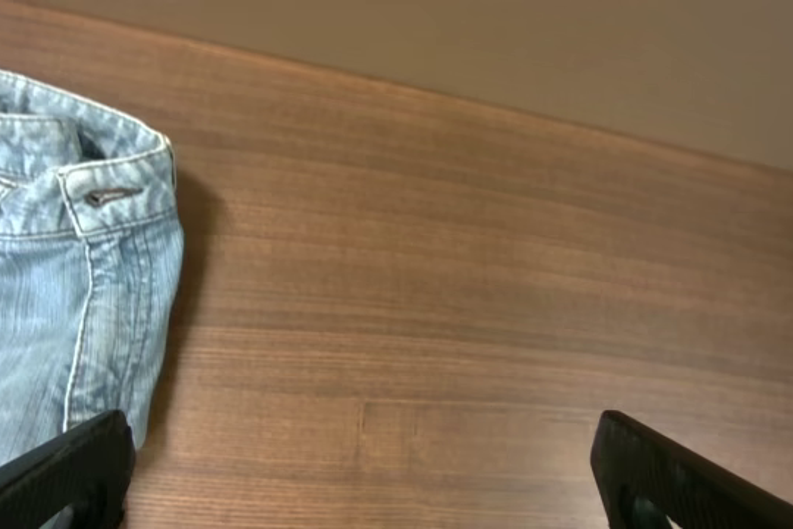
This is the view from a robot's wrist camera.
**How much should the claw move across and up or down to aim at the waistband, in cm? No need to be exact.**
20 cm left, then 0 cm up.

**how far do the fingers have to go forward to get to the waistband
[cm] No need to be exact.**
~20 cm.

